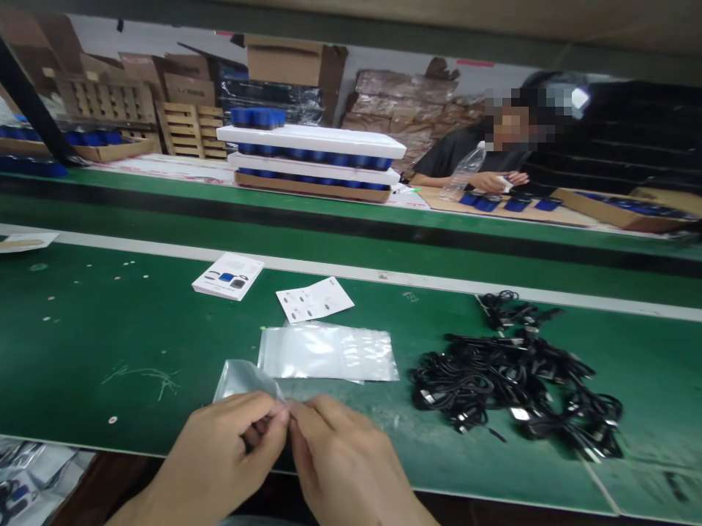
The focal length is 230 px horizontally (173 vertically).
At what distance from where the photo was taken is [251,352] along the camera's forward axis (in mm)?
262

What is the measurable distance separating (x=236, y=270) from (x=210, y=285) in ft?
0.168

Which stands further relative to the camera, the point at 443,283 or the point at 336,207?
the point at 336,207

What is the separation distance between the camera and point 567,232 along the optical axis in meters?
0.857

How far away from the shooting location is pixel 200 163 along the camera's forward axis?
0.814 meters

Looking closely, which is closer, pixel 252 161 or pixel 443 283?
pixel 443 283

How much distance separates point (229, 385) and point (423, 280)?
1.239 ft

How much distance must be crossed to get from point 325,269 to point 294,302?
0.350ft

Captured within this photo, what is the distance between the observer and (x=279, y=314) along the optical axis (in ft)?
1.029

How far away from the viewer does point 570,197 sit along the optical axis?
1151mm

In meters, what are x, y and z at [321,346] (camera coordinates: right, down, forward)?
(-0.039, 0.141, 0.290)

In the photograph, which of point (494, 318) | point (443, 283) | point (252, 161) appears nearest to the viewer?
point (494, 318)

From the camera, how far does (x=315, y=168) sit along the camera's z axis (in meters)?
0.689

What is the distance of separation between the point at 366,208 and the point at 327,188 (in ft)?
0.503

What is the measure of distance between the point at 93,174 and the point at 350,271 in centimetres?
86.9

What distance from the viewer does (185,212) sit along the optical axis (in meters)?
0.532

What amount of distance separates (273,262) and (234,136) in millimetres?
523

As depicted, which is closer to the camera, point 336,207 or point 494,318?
point 494,318

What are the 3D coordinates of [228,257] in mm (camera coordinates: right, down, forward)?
(-210, -13, 359)

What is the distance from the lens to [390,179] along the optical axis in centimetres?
75.6

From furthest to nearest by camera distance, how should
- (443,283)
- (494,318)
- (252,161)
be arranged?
(252,161) > (443,283) > (494,318)

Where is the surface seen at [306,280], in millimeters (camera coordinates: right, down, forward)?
(-77, 40, 381)

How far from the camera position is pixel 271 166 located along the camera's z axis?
65.8cm
